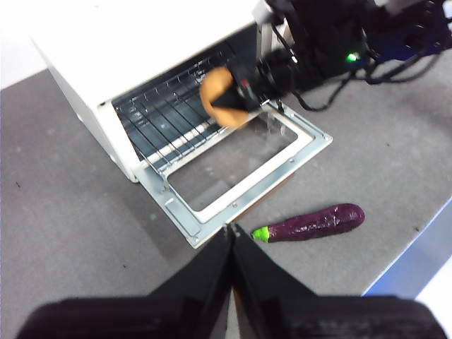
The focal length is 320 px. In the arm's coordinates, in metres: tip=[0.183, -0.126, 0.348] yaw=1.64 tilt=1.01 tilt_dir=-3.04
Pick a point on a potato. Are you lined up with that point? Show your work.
Potato: pixel (214, 84)
Going straight down, the gripper lands: below the picture
Gap right in the picture ≈ -0.035 m
Gap up in the picture ≈ 0.322 m
Picture right, in the arm's axes = (cos(yaw), sin(yaw)) = (cos(1.64), sin(1.64)) = (-0.069, 0.998)
Picture up, in the arm's axes = (-sin(yaw), cos(yaw)) = (-0.998, -0.069)
Move = gap right × picture right + gap up × picture up = -0.035 × (-0.069, 0.998) + 0.322 × (-0.998, -0.069) = (-0.319, -0.057) m
Target = tip + move = (0.183, -0.126) + (-0.319, -0.057) = (-0.136, -0.183) m
Length of the move = √((-0.319)² + (-0.057)²) = 0.324 m
Lined up (within 0.02 m)? 0.324 ≥ 0.02, so no
